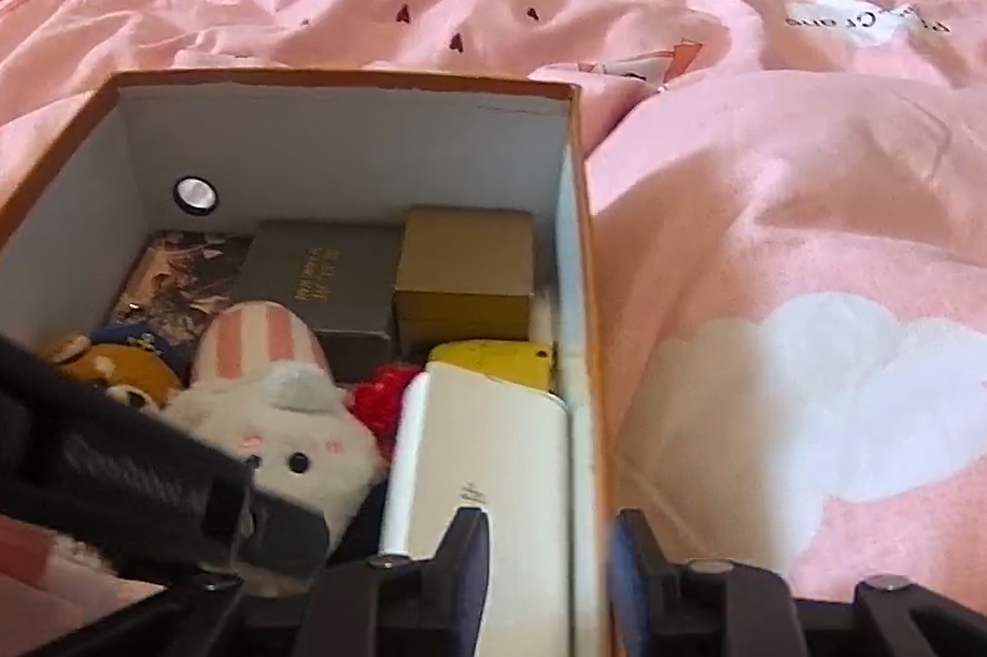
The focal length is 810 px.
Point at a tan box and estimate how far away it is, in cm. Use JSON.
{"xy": [466, 269], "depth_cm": 34.7}
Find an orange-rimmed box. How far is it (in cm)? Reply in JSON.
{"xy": [281, 143], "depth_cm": 35.0}
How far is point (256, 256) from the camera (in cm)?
35.7
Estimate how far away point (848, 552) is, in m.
0.186
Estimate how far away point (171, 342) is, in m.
0.328
